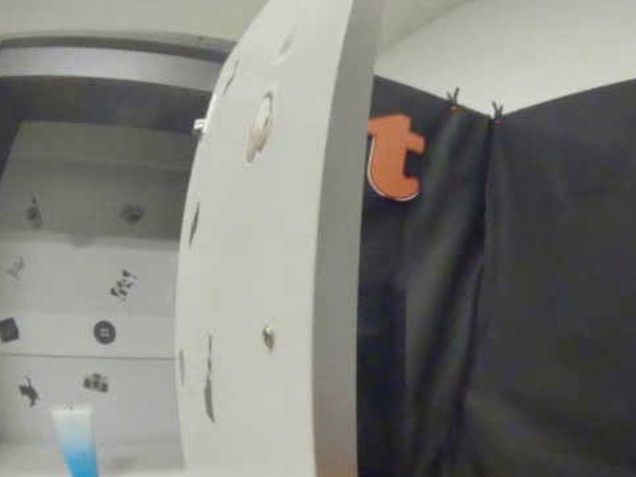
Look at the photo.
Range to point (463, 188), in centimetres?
Approximately 116.9 centimetres.

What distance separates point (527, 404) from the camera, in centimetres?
Depth: 85.1 centimetres.

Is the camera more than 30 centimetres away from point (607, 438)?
yes

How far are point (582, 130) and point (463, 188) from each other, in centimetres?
Around 38.6 centimetres.

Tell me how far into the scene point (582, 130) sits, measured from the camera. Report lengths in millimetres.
The depth is 925 millimetres.

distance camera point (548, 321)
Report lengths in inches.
Point (548, 321) sits about 34.3 inches away.

